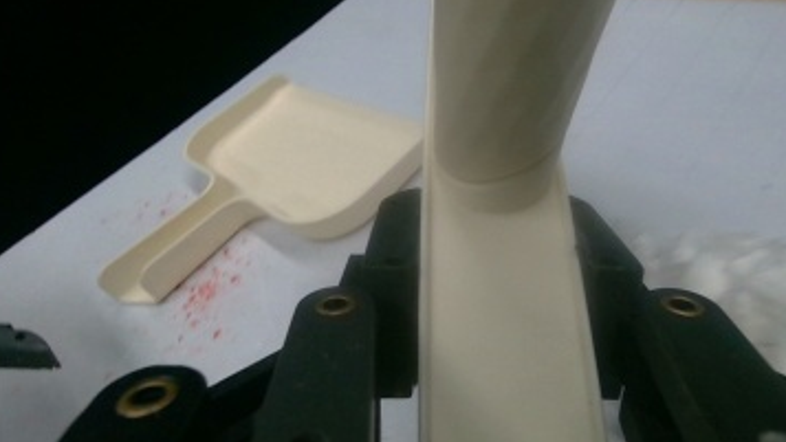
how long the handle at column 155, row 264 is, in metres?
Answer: Approximately 0.087 metres
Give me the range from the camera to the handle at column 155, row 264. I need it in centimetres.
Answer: Approximately 24.6 centimetres
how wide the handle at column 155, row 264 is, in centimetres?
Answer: Approximately 3.0 centimetres
